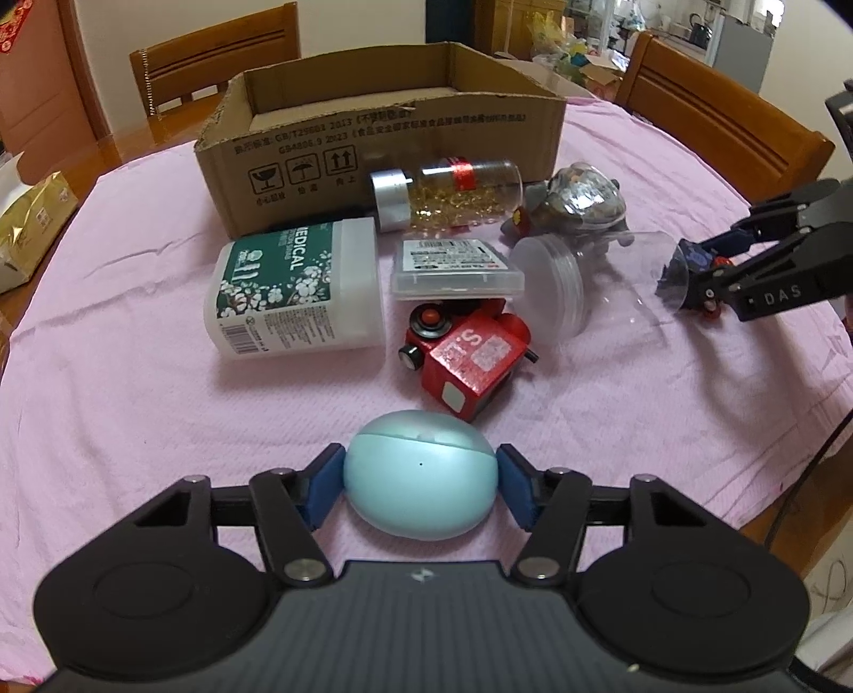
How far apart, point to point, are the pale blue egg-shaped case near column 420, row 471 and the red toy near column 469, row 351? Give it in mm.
54 mm.
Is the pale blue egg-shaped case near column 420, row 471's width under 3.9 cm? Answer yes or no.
No.
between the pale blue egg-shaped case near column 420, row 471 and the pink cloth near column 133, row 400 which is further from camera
The pink cloth.
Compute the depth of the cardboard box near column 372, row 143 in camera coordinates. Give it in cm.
21.9 cm.
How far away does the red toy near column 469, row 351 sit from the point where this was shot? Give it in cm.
16.1 cm.
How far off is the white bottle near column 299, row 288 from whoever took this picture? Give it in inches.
6.3 in.
